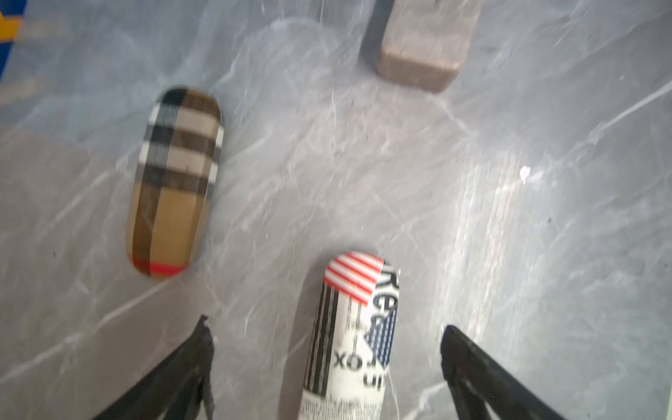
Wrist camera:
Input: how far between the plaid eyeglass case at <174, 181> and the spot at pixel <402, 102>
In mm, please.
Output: 209 millimetres
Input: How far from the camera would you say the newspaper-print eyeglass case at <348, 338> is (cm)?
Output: 16.7 centimetres
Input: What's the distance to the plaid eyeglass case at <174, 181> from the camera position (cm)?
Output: 19.7 centimetres
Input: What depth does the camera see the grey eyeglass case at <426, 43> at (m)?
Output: 0.183 metres
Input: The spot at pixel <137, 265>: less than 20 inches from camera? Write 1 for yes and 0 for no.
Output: 1
